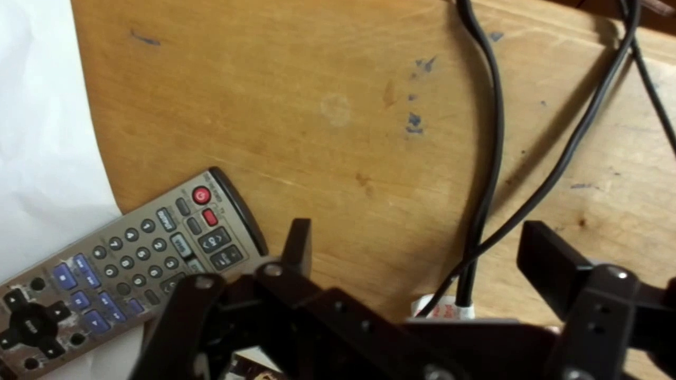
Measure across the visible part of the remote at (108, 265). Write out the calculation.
Physical span ≈ 5.0 cm
Opposite edges: (91, 234), (140, 324)
Span in pixels = √((140 - 91)² + (324 - 234)²) = 102 px
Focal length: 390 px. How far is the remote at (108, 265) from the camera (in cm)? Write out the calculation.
Depth = focal length · physical span / span in pixels = 390 · 5.0 / 102 = 19.1 cm
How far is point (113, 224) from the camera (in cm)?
18.4
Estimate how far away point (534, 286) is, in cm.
14.8
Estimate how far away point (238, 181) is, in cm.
19.1
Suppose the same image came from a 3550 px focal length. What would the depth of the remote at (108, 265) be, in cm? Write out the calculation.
Depth = focal length · physical span / span in pixels = 3550 · 5.0 / 102 = 174.0 cm
